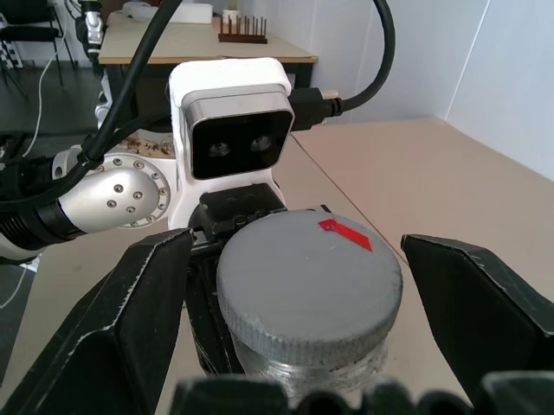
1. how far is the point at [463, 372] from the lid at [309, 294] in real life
Roughly 3.7 cm.
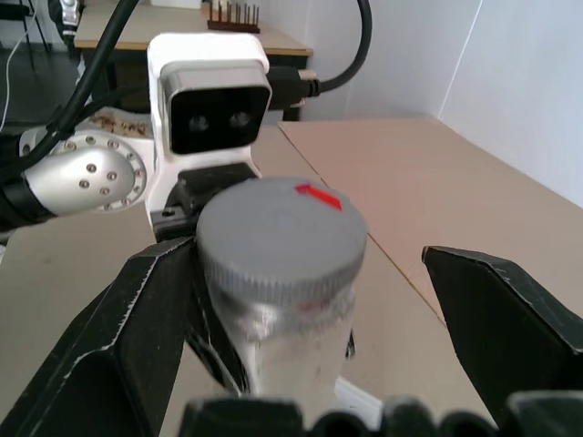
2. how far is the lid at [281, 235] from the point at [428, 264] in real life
Roughly 4.2 cm.
